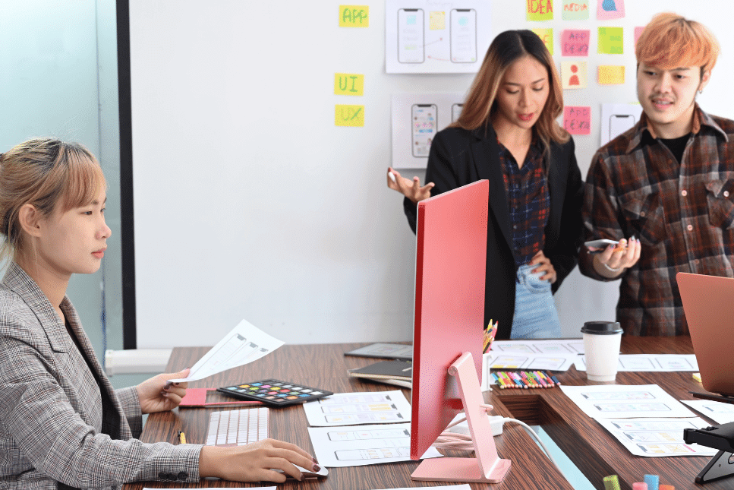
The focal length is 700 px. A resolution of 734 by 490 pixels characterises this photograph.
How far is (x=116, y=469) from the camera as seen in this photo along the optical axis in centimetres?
107

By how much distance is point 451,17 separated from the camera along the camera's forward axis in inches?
106

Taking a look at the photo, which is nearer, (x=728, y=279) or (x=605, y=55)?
(x=728, y=279)

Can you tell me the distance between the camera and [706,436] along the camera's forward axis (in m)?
1.06

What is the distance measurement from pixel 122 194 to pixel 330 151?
0.80 m

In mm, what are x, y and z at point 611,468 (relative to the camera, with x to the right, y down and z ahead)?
(389, 355, 1113)

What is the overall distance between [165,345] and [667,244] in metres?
1.85

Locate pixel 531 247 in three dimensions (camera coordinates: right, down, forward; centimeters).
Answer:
(56, 1, 240)

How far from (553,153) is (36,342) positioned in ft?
6.01

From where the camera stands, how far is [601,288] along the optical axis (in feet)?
9.43

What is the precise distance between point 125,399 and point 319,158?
143cm

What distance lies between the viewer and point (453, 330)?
107 centimetres

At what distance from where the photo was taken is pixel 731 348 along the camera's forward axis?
3.50 feet

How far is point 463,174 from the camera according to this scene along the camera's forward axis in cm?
238

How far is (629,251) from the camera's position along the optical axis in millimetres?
2008

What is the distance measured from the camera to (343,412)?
140 centimetres

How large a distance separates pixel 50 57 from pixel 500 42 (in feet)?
5.30

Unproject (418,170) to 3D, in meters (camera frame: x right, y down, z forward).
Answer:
(0.20, -0.29, 2.76)

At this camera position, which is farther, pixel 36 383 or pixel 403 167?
pixel 403 167

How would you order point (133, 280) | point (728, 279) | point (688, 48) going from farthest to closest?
point (133, 280), point (688, 48), point (728, 279)

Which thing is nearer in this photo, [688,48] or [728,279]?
[728,279]

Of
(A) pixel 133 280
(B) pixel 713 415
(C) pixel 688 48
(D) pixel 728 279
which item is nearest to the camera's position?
(D) pixel 728 279

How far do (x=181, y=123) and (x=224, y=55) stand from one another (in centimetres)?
30
